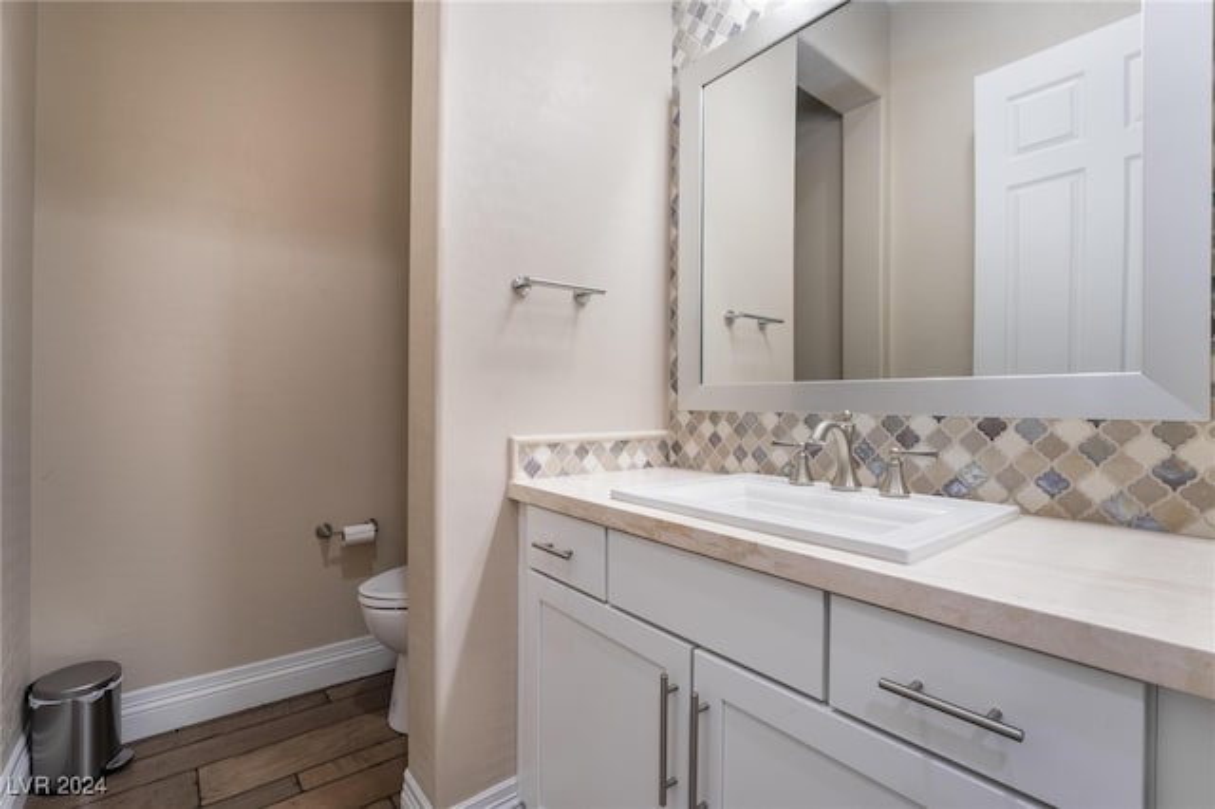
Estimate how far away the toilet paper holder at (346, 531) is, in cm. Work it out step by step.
Endpoints: (315, 535), (379, 529)
True size ≈ 23.1 cm
Size in the image = √((379 − 315)² + (535 − 529)²) = 64 px
Focal length ≈ 560 px
Distance = focal length × true size / size in the image = 560 × 23.1 / 64 = 202.1 cm
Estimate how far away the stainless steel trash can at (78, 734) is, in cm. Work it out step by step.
Endpoints: (80, 661), (79, 791)
True size ≈ 34.5 cm
Size in the image = √((80 − 79)² + (791 − 661)²) = 130 px
Distance = focal length × true size / size in the image = 560 × 34.5 / 130 = 148.6 cm
